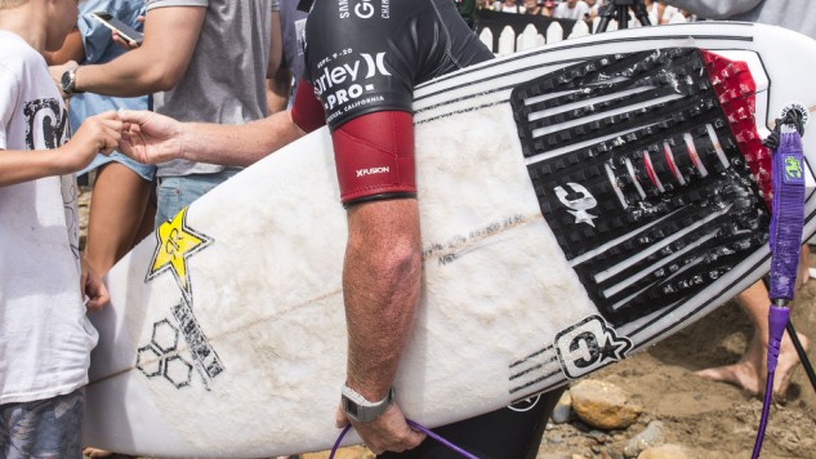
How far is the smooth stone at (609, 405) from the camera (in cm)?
318.9
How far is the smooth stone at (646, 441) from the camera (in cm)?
306.2
